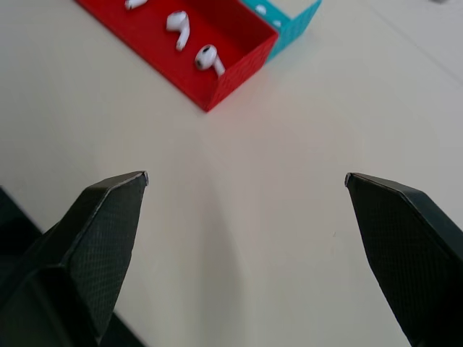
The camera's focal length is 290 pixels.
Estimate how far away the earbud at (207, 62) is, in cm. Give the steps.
True size: about 2.0 cm
Edges: (197, 67), (218, 58)
Apparent size = sqrt((218 - 197)^2 + (67 - 58)^2) = 23 px
Depth = focal length * true size / apparent size = 290 * 2.0 / 23 = 25.2 cm
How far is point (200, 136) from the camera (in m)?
0.216
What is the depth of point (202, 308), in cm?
16.3
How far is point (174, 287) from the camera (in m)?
0.163
